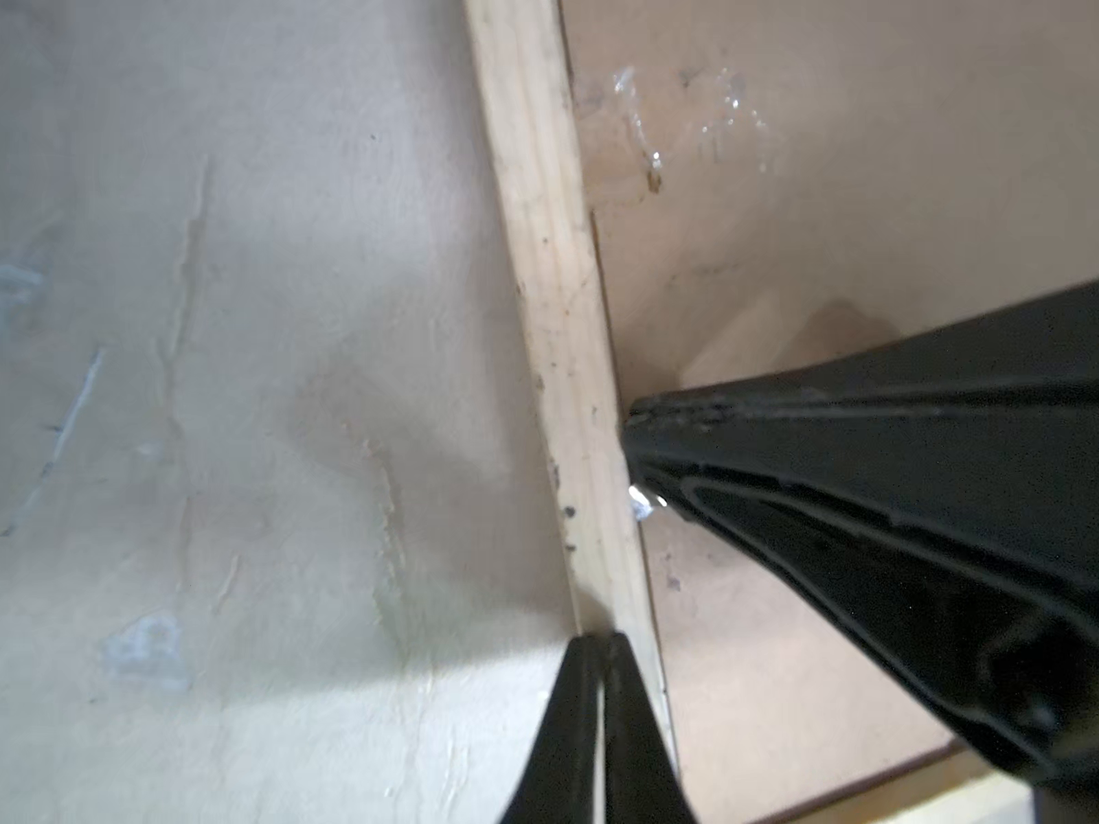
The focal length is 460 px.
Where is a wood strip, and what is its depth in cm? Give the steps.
Position in the image: (512, 29)
Endpoints: (534, 382), (613, 370)
Span in pixels = sqrt((613 - 534)^2 + (382 - 370)^2) = 80 px
Actual span ≈ 1.4 cm
Distance = focal length * actual span / span in pixels = 460 * 1.4 / 80 = 8.1 cm
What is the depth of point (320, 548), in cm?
9.2
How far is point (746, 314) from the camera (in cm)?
9.8
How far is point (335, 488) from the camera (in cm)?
9.0
